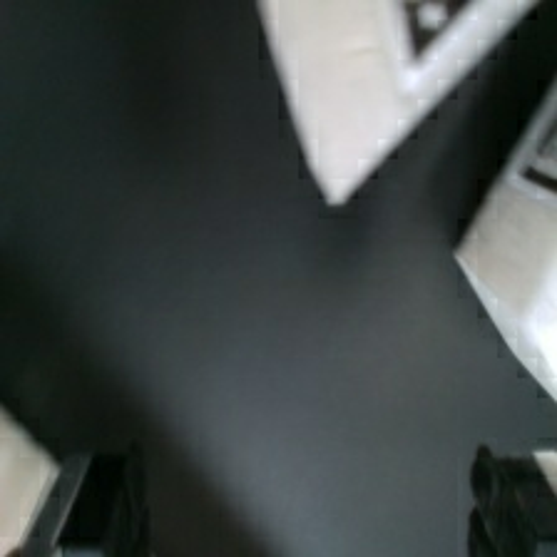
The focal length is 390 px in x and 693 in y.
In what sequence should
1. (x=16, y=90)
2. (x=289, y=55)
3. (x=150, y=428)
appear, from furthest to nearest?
(x=150, y=428)
(x=16, y=90)
(x=289, y=55)

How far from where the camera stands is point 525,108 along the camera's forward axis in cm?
11.9

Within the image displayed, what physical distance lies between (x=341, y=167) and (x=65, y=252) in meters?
0.081

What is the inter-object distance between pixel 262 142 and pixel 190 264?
3.0 cm

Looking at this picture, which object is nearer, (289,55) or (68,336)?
(289,55)

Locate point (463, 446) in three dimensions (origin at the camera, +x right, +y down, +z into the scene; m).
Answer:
(0.063, 0.034, 0.138)

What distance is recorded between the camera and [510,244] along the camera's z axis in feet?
0.351

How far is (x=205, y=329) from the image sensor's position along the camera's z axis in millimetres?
122

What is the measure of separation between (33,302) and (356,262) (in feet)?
0.316

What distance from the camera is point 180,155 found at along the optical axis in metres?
0.112

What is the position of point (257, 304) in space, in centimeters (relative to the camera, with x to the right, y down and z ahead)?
(-0.8, 0.5, 12.2)

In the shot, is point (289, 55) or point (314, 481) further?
point (314, 481)

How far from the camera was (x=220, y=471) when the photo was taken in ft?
0.427

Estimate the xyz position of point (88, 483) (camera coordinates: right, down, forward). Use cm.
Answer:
(-3.6, 2.2, 7.3)

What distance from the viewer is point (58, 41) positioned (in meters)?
0.104

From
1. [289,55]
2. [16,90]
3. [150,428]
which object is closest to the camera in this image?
[289,55]

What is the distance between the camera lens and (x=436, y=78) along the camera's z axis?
3.31 inches

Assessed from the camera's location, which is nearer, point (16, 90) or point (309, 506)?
point (16, 90)

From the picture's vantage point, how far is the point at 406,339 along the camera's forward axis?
0.423ft

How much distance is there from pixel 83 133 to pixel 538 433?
0.159 m

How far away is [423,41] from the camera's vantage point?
0.082 meters

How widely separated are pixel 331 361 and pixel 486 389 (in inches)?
2.14

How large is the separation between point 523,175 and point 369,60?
6.0cm
